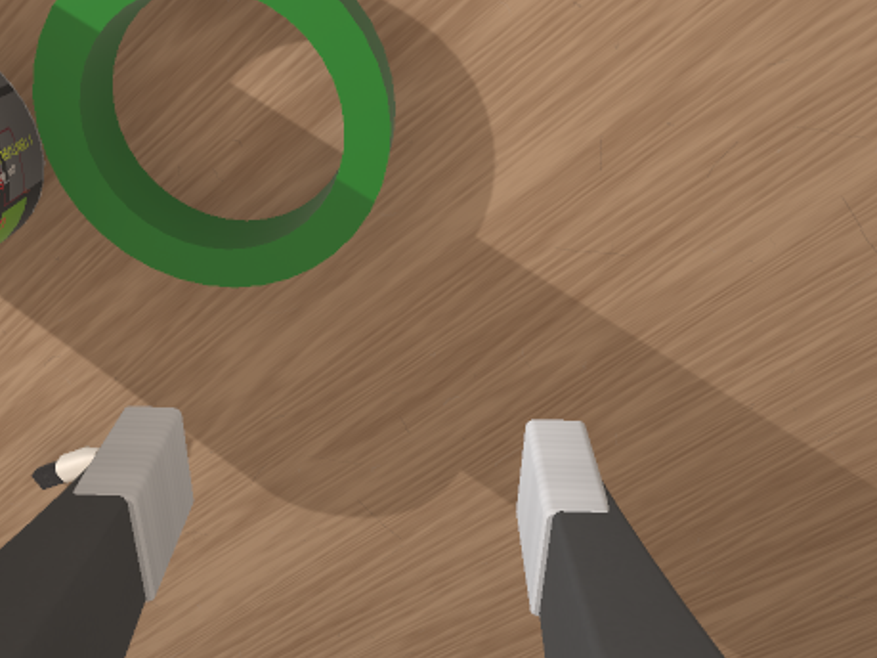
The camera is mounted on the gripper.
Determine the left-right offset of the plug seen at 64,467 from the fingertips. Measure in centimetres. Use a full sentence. The arm's lateral step to align the jaws with the plug seen at 64,467 is 13.0 centimetres left.
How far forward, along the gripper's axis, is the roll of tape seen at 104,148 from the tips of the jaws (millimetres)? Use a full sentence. The roll of tape seen at 104,148 lies ahead of the gripper tips, along the gripper axis, by 123 millimetres.
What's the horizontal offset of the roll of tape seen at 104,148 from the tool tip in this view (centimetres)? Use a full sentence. The TCP must translate sideways to align with the roll of tape seen at 104,148, by 8.7 centimetres left.
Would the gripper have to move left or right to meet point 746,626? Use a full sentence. The lateral correction needed for point 746,626 is to the right.
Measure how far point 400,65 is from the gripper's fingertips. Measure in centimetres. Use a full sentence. The straight-line distance between the gripper tips and point 400,65 is 14.3 centimetres.
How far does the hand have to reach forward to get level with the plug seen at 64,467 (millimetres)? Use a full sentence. The axial distance from the jaws to the plug seen at 64,467 is 131 millimetres.
